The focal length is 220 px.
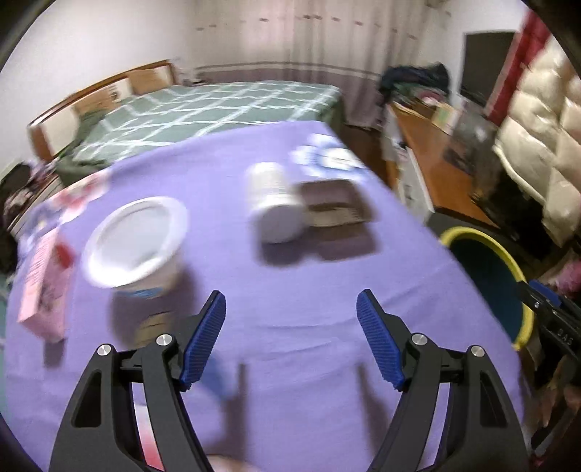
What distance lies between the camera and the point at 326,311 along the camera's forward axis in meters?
0.17

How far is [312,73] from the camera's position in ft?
7.17

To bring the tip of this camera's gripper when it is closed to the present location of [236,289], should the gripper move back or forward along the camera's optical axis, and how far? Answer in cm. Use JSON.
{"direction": "forward", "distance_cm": 4.6}

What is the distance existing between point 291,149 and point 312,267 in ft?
0.71

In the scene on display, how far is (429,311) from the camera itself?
0.529 ft

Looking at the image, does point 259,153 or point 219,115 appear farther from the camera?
point 219,115

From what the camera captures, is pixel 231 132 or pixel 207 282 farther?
pixel 231 132

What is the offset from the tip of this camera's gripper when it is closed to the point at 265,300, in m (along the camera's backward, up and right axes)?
(-0.041, -0.014, -0.018)

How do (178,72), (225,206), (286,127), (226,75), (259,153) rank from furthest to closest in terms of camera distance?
1. (226,75)
2. (178,72)
3. (286,127)
4. (259,153)
5. (225,206)

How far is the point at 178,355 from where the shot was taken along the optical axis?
0.07 metres

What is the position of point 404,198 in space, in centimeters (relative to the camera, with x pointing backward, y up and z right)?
(-87.9, 18.0, 51.3)

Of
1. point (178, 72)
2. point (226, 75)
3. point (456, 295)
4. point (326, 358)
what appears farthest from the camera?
point (226, 75)

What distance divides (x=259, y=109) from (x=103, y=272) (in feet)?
3.87

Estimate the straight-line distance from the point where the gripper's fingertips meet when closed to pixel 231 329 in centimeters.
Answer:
5.8

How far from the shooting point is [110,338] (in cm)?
13.3

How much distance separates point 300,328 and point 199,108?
60.00 inches

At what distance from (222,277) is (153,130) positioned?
121.2 cm

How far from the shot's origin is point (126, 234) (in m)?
0.17

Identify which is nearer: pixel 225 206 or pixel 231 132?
pixel 225 206

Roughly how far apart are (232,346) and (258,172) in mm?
166

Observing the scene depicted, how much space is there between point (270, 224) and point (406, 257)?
0.14 meters

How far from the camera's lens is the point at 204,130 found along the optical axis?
870mm

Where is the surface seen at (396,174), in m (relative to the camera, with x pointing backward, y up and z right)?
(-1.221, 0.394, 0.664)

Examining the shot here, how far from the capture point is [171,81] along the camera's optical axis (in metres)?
2.01

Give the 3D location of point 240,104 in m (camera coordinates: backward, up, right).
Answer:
(-1.181, 0.830, -0.298)

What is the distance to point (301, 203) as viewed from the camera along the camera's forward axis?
0.19 m

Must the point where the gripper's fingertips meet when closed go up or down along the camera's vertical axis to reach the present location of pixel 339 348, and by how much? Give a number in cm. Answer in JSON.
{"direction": "down", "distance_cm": 4.4}
